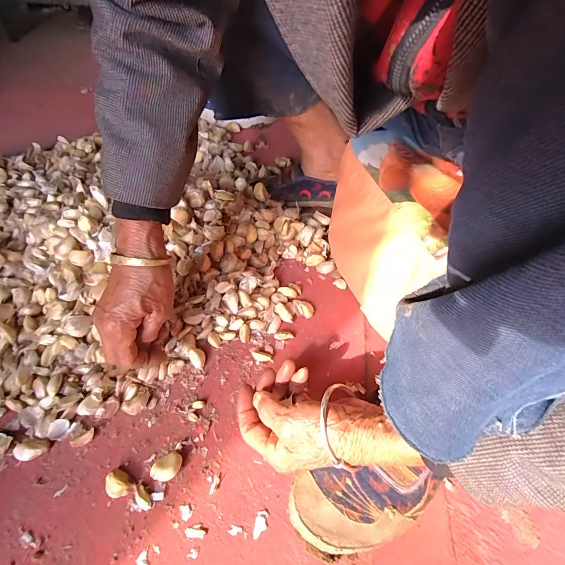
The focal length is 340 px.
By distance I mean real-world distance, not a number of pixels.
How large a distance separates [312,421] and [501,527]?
20.2 cm

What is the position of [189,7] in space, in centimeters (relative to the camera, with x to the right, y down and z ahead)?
(-7.3, -21.5, 26.6)

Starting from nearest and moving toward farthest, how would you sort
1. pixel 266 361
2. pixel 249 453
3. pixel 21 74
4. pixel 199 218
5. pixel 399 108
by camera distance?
pixel 399 108 → pixel 249 453 → pixel 266 361 → pixel 199 218 → pixel 21 74

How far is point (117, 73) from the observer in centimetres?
27.3

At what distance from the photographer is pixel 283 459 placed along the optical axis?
0.912 ft

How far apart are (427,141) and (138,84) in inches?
11.44

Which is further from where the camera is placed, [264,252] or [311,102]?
[264,252]

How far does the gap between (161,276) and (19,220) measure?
34.9cm

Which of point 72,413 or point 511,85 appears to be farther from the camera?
point 72,413

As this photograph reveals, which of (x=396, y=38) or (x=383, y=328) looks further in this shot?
(x=383, y=328)

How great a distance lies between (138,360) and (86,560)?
0.165 m

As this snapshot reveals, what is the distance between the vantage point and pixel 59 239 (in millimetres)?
439

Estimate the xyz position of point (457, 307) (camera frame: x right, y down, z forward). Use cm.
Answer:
(5.9, 0.8, 11.5)

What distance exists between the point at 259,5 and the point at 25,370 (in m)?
0.450

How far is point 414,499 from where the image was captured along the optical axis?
28.3cm

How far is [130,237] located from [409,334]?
0.256m

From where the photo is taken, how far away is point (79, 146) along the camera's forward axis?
680 mm

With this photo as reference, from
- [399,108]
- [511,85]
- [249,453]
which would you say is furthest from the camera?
[249,453]

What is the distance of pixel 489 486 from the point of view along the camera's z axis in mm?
200

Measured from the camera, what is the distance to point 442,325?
0.125m

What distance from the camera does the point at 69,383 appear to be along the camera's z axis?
37.3 cm

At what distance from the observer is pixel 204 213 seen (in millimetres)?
497

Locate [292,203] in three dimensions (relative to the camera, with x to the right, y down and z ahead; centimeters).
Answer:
(1.7, -13.1, 56.3)
